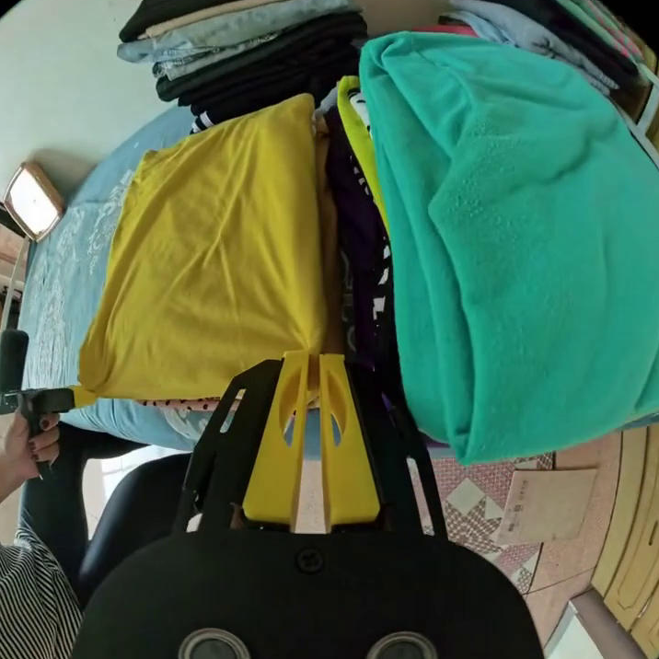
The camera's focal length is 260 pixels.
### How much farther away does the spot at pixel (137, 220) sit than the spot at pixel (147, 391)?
4 cm

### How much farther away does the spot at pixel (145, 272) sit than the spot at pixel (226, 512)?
20 cm

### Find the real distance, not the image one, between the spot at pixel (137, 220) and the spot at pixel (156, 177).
9 cm

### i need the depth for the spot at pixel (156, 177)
30 cm

